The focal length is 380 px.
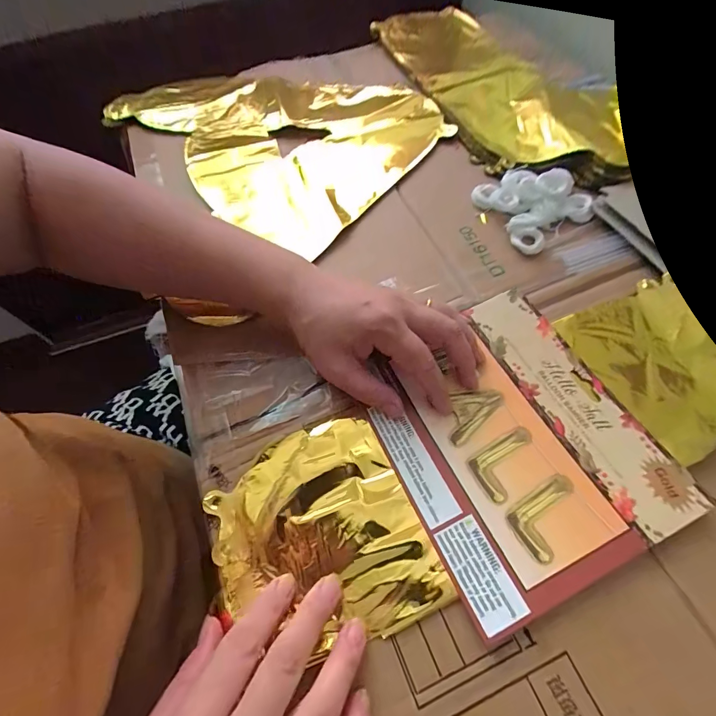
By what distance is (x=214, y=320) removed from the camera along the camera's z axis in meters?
0.32

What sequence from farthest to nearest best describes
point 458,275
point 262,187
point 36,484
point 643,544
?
1. point 262,187
2. point 458,275
3. point 643,544
4. point 36,484

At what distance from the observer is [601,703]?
19.6 centimetres

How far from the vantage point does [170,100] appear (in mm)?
518

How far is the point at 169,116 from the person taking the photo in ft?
1.56

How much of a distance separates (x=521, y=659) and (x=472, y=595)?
3.9 centimetres

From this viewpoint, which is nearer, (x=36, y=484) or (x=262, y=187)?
(x=36, y=484)

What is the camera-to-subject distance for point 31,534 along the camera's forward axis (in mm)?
180

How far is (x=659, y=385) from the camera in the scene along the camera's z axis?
0.28 metres

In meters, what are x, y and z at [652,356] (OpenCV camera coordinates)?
(0.226, -0.001, 0.289)

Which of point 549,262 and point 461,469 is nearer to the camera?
point 461,469

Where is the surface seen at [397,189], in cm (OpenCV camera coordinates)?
(4.1, -17.6, 39.5)

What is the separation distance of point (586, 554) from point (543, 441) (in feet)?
0.23

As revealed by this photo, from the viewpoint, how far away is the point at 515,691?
0.656ft

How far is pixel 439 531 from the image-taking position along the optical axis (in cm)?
23.5

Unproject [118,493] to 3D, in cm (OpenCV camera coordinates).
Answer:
(-16.8, 9.5, 26.5)

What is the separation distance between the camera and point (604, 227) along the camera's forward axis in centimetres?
36.0

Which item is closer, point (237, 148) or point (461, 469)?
point (461, 469)

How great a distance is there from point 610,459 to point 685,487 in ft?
0.14

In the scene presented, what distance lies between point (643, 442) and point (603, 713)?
6.04 inches

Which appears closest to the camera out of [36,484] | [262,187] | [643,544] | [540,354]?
[36,484]

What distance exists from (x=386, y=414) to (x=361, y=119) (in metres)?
0.38

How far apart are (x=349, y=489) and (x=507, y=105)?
498mm
